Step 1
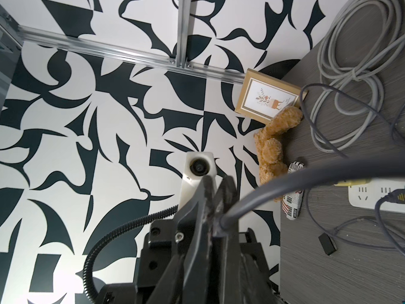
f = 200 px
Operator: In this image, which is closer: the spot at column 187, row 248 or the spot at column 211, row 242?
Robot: The spot at column 211, row 242.
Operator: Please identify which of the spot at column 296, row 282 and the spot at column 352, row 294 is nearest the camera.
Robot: The spot at column 352, row 294.
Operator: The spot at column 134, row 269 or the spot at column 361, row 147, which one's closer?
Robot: The spot at column 361, row 147.
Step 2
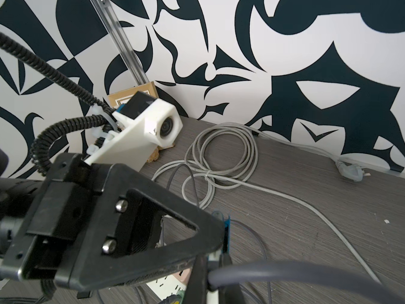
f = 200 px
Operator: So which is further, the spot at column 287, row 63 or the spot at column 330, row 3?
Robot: The spot at column 287, row 63.
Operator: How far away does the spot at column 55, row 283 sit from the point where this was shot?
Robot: 4.4 in.
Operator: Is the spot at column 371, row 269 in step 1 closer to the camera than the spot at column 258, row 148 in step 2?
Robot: Yes.
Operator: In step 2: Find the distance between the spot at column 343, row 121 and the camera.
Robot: 16.8 in.
